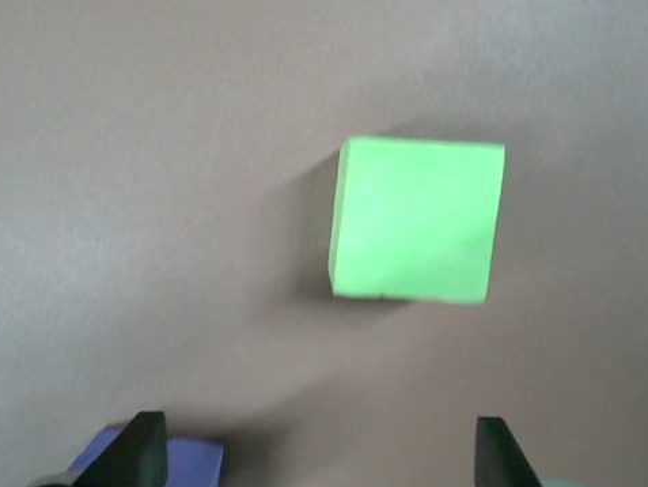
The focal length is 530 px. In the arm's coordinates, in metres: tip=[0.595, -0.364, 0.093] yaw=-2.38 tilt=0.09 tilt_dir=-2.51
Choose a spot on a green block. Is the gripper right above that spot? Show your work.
Green block: at (419, 221)
Where the gripper would land: (316, 350)
Error right in the picture ≈ 0.039 m
Error up in the picture ≈ 0.066 m
Picture right, in the arm's axes = (cos(yaw), sin(yaw)) = (cos(-2.38), sin(-2.38)) = (-0.724, -0.690)
Picture up, in the arm's axes = (-sin(yaw), cos(yaw)) = (0.690, -0.724)
Move = error right × picture right + error up × picture up = 0.039 × (-0.724, -0.690) + 0.066 × (0.690, -0.724) = (0.017, -0.075) m
New position = tip + move = (0.595, -0.364) + (0.017, -0.075) = (0.612, -0.439) m
Length of the move = √(0.017² + (-0.075)²) = 0.077 m
Lined up (within 0.02 m)? 0.077 ≥ 0.02, so no
